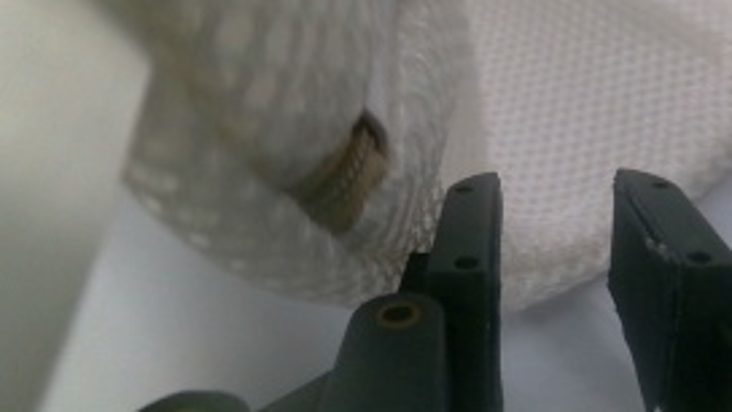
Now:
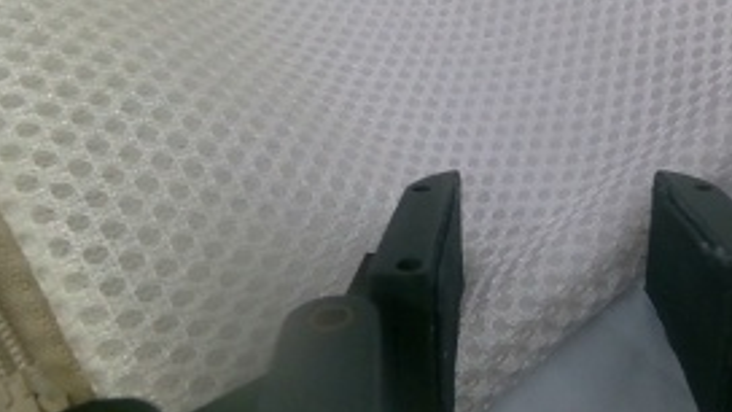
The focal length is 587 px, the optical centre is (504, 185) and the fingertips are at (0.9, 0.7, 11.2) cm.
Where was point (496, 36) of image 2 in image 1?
[495, 96]
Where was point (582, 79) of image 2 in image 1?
[561, 126]
